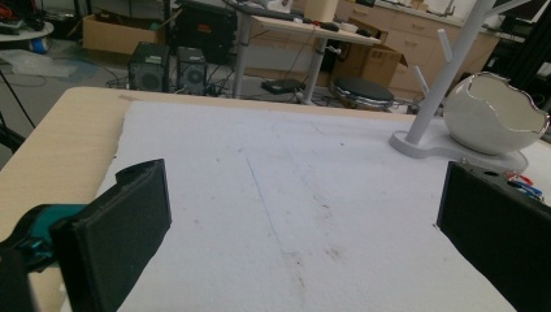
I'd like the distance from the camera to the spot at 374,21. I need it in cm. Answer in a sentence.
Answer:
The depth of the spot at 374,21 is 261.3 cm.
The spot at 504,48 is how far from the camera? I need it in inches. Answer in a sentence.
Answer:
The distance between the lens and the spot at 504,48 is 122.1 in.
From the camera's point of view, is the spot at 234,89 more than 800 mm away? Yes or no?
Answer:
yes
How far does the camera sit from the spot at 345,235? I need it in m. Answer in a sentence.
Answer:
The distance between the lens and the spot at 345,235 is 0.245 m.
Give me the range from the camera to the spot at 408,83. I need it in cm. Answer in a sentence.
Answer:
The spot at 408,83 appears at a camera distance of 301.6 cm.
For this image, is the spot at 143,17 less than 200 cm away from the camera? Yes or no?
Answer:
no
